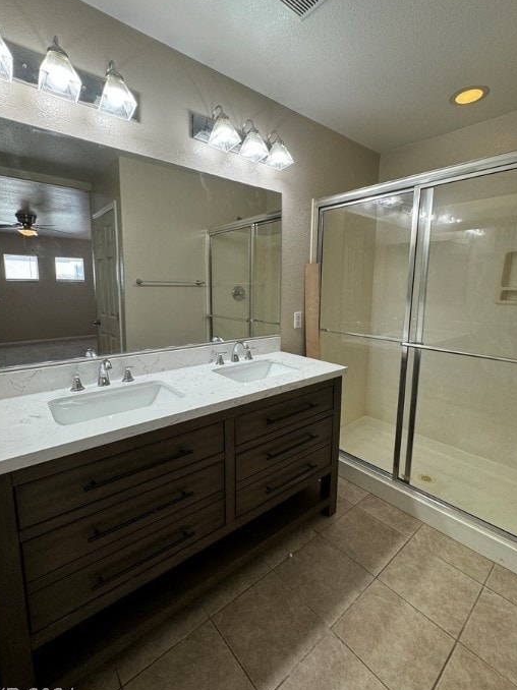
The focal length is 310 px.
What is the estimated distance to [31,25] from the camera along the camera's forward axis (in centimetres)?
112

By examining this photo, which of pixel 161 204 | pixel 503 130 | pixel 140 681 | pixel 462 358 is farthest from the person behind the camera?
pixel 462 358

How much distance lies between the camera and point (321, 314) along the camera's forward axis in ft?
7.89

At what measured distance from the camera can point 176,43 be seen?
1401mm

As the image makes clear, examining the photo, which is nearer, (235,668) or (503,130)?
(235,668)

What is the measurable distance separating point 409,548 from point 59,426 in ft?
5.70

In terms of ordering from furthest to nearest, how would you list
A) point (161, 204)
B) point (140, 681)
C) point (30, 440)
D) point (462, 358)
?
1. point (462, 358)
2. point (161, 204)
3. point (140, 681)
4. point (30, 440)

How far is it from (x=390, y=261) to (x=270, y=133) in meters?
1.44

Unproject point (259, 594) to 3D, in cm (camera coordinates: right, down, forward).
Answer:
(0, 107, 141)

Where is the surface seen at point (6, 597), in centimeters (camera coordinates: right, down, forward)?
(-67, 67, 88)

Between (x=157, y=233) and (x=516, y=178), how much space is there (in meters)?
2.27

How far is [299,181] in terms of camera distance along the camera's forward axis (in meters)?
2.06

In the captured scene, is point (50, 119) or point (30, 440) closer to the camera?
point (30, 440)

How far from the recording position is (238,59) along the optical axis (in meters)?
1.49

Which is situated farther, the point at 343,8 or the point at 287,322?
the point at 287,322

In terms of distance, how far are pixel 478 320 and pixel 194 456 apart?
88.2 inches

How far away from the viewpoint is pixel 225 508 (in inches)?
51.4

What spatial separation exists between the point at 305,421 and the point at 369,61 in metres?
1.86

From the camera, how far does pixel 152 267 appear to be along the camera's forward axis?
1552 mm

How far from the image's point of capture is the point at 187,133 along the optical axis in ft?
5.09

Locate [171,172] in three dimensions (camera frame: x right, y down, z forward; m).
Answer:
(-0.44, -0.88, 1.54)

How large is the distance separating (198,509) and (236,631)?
50cm

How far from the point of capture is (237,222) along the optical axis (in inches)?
72.9
